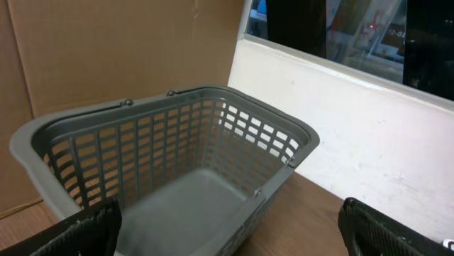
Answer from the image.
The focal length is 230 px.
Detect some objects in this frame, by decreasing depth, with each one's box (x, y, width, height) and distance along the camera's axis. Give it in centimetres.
- gray plastic basket: [10, 87, 309, 168]; 64.8 cm
- brown cardboard box: [0, 0, 38, 213]; 46.5 cm
- brown cardboard box: [9, 0, 234, 117]; 42.5 cm

